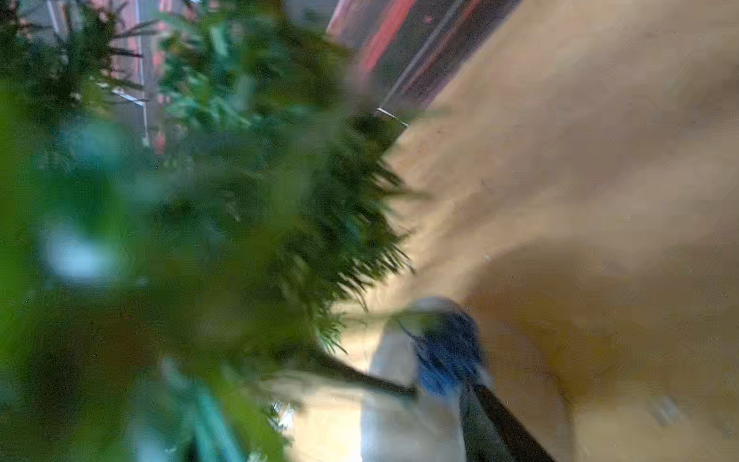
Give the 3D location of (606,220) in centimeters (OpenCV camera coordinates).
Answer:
(12.0, -0.5, 16.8)

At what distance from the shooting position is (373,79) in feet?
1.449

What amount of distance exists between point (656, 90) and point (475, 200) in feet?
0.397

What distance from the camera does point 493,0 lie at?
0.347m

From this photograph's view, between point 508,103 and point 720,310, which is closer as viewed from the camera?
point 720,310

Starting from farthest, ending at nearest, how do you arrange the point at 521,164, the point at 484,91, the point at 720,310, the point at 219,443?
the point at 484,91
the point at 521,164
the point at 720,310
the point at 219,443

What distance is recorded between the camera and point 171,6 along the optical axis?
38.4 centimetres

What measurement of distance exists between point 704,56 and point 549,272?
0.385ft

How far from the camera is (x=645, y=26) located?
7.44 inches

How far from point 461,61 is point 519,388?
13.97 inches

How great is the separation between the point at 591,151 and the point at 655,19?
0.248ft

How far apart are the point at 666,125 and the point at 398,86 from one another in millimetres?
337

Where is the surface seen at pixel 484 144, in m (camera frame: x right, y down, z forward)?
(0.100, -0.071, 0.282)

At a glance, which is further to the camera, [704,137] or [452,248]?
[452,248]

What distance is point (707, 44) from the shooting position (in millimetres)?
158

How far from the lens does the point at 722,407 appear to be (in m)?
0.113

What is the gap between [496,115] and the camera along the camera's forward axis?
0.282 meters

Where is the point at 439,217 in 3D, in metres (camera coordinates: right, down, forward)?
(0.065, -0.013, 0.301)

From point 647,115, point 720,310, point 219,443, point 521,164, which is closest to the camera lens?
point 219,443

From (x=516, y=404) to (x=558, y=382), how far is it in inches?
1.24

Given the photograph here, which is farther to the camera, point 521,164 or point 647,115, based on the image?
point 521,164

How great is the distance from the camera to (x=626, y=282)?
0.493 feet

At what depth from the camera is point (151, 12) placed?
0.392 metres
